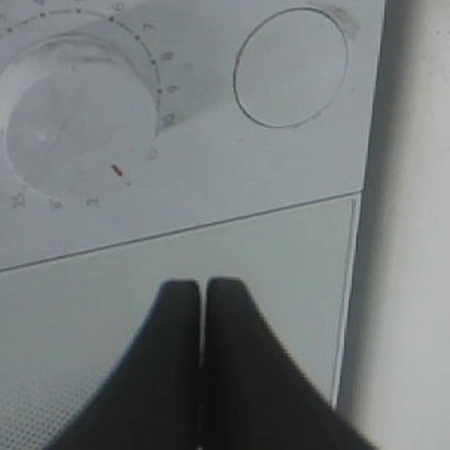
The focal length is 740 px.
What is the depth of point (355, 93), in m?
0.217
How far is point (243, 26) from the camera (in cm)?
19.4
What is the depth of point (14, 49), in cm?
17.5
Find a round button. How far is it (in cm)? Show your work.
Pixel: (292, 58)
Opposite edges: (290, 9), (290, 125)
Size in the image = 125 − 9 = 116 px
Physical size ≈ 3.4 cm
Distance = focal length × physical size ÷ size in the image = 740 × 3.4 ÷ 116 = 21.7 cm
